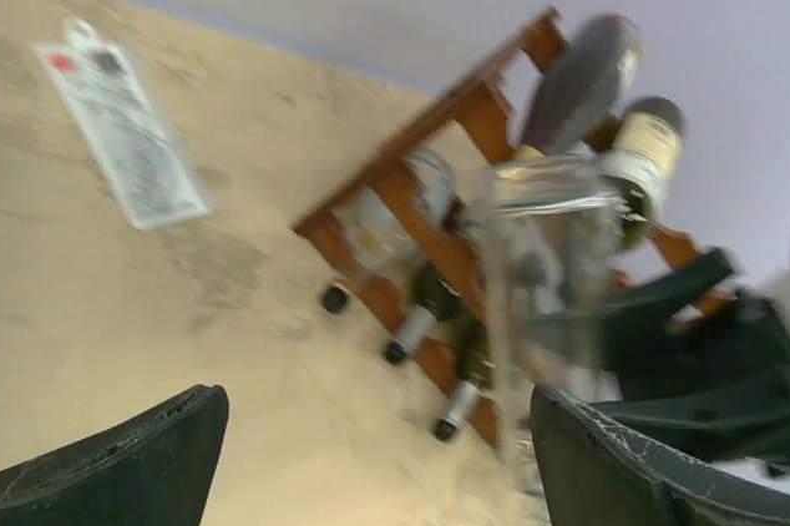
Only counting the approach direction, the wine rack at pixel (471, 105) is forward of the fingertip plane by 30 cm.
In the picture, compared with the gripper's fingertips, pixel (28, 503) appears lower.
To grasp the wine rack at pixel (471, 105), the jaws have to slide right.
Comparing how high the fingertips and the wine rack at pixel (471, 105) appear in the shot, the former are lower.
